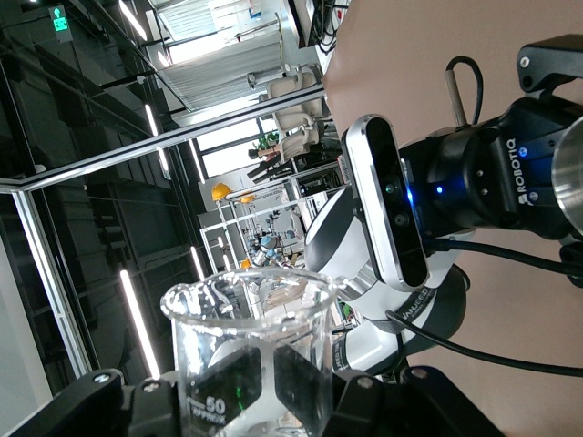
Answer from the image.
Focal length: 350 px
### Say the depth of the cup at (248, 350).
9.2 centimeters

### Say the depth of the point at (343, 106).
110.4 centimeters

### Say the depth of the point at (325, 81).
122.6 centimeters

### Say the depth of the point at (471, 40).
43.3 centimeters

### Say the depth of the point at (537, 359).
50.7 centimeters

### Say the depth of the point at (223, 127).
129.6 centimeters

